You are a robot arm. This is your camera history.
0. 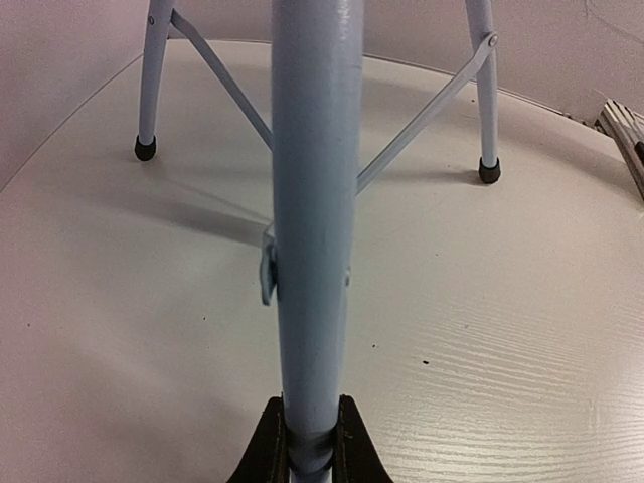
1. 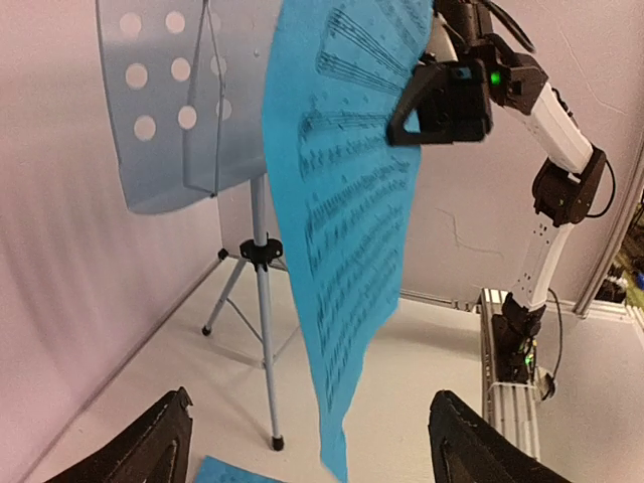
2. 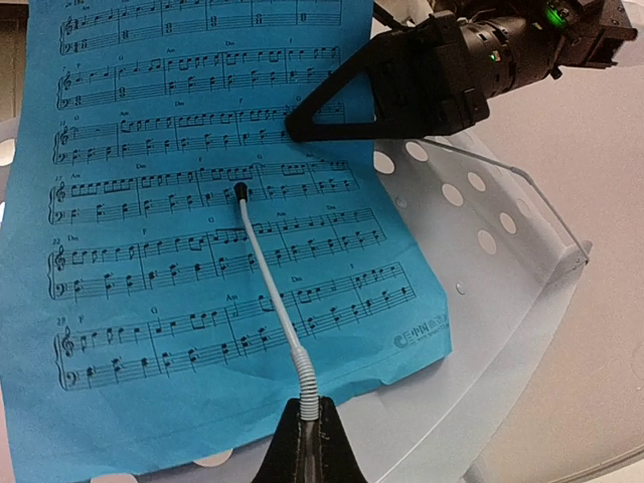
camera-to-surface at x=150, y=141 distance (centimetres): 17.1
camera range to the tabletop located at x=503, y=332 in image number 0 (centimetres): 19.2
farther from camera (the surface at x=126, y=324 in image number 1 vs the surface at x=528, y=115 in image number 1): surface at x=126, y=324 in image number 1
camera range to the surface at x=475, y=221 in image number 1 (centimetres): 73.8
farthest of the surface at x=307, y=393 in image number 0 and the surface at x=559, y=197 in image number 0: surface at x=559, y=197 in image number 0
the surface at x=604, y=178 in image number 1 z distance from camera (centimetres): 58.5
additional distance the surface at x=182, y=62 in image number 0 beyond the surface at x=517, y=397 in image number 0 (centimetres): 23.2
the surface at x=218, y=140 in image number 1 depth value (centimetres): 30.3
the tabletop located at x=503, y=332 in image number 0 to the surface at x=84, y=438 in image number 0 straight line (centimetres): 26.8
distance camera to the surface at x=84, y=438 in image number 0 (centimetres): 14.5
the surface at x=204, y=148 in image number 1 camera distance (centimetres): 29.0
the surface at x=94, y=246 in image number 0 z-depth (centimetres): 22.5
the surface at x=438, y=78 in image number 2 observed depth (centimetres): 15.7
